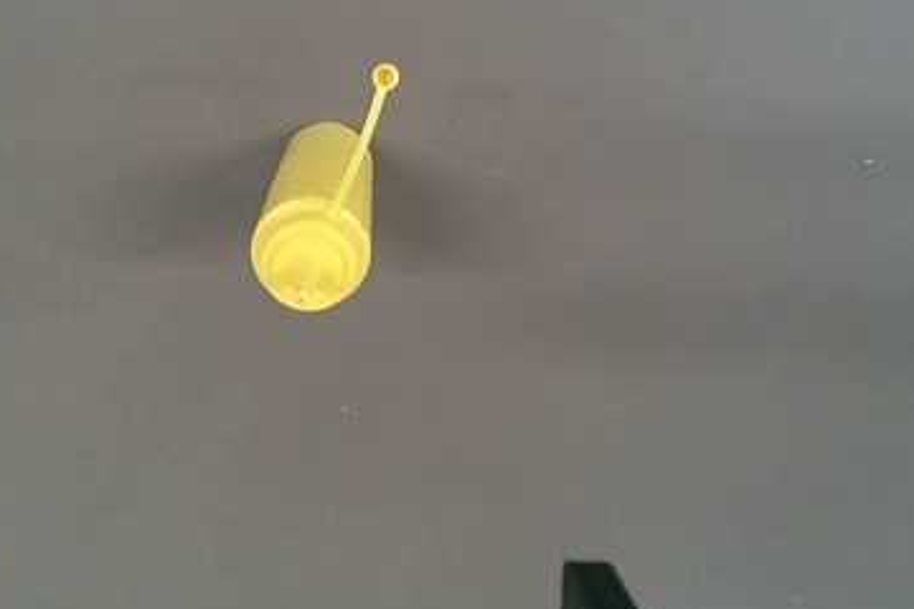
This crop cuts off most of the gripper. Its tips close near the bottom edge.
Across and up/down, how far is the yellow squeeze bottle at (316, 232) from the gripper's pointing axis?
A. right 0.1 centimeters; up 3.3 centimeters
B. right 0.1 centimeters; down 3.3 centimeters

A. right 0.1 centimeters; up 3.3 centimeters

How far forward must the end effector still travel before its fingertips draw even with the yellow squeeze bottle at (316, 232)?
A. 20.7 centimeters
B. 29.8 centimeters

A. 20.7 centimeters

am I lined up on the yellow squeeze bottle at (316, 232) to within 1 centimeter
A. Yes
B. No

B. No

